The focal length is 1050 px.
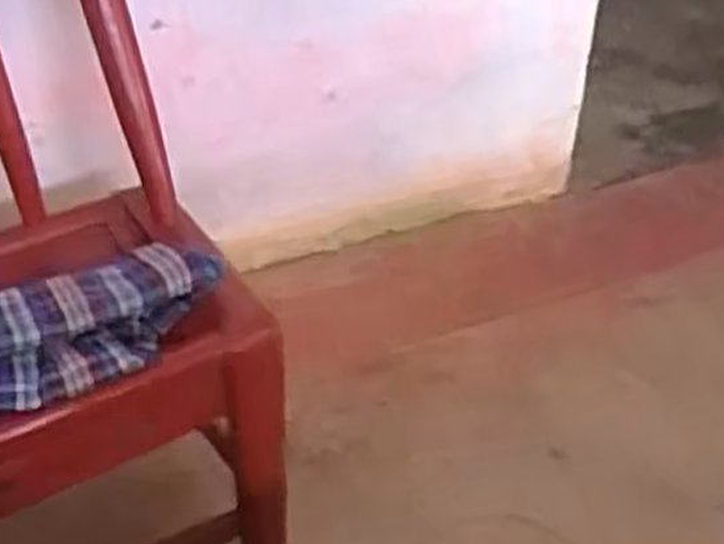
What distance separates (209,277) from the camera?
2.746 ft

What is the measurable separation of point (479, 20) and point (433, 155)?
176 mm

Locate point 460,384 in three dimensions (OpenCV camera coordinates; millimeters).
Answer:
(107, 123, 1177)

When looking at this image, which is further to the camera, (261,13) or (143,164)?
(261,13)

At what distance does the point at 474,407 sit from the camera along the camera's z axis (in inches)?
45.24

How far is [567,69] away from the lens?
1.392 meters

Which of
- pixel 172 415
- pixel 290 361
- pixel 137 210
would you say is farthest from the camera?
pixel 290 361

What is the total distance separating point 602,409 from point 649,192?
1.355 ft

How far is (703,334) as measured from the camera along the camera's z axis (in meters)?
1.268

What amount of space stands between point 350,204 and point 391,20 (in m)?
0.240

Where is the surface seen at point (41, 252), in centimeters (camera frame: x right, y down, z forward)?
(-28.6, -1.7, 91.7)

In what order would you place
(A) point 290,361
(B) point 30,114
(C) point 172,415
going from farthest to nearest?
(A) point 290,361
(B) point 30,114
(C) point 172,415

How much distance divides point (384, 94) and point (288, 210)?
0.603 feet

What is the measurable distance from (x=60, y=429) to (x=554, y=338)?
2.131ft

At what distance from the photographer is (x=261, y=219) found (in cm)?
128.6

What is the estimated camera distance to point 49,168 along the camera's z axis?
3.589 ft

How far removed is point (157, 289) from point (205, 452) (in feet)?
0.926

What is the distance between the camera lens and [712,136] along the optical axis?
164.9cm

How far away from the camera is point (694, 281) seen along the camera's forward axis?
52.38 inches

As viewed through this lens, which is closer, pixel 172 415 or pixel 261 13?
pixel 172 415

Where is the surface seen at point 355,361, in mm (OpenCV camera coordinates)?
(-8, 103, 1230)

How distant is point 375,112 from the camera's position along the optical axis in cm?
128.0

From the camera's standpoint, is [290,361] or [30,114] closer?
[30,114]
